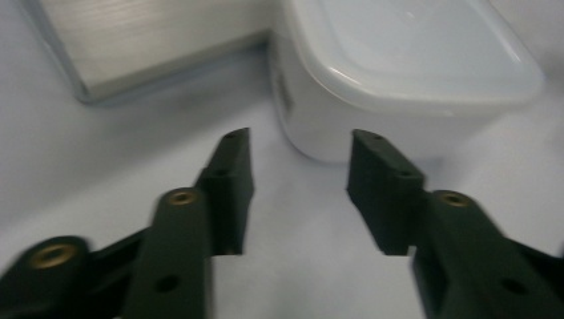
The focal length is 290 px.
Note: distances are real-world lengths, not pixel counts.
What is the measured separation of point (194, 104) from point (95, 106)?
0.049 metres

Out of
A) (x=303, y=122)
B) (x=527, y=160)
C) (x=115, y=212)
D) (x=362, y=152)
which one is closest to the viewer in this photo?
(x=362, y=152)

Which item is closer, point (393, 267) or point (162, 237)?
point (162, 237)

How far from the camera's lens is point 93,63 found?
0.483ft

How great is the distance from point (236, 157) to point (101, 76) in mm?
105

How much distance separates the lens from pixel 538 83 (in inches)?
5.26

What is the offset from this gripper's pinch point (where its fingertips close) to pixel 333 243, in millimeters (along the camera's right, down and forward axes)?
(15, 39, 28)

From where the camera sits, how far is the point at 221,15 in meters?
0.188

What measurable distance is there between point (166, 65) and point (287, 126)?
75 mm

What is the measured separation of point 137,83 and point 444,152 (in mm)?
189

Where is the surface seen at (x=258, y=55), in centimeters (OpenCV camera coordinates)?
(-1.6, -7.1, 19.4)

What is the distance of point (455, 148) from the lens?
19.2cm

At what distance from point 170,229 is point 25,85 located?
0.462 feet

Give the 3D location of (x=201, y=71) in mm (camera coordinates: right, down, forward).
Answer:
(-49, -54, 175)

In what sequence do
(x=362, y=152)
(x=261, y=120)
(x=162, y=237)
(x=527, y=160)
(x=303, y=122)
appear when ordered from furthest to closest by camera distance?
(x=527, y=160) → (x=261, y=120) → (x=303, y=122) → (x=362, y=152) → (x=162, y=237)

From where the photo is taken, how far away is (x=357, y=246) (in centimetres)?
14.2

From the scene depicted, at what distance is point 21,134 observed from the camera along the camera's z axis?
0.131 m

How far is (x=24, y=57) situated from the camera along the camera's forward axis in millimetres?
151

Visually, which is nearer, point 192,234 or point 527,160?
point 192,234

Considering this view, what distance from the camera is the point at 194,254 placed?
0.189ft

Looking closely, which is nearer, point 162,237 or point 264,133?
point 162,237

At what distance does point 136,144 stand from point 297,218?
0.288ft

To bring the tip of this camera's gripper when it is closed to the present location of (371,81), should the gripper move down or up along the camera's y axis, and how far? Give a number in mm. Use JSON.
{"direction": "up", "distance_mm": 32}

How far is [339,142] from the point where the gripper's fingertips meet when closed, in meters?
0.041

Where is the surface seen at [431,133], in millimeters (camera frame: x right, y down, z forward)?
(81, -14, 157)

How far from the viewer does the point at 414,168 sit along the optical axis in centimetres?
8.2

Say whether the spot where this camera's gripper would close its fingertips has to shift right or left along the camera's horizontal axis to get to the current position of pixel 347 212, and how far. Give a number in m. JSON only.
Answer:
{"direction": "right", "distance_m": 0.024}
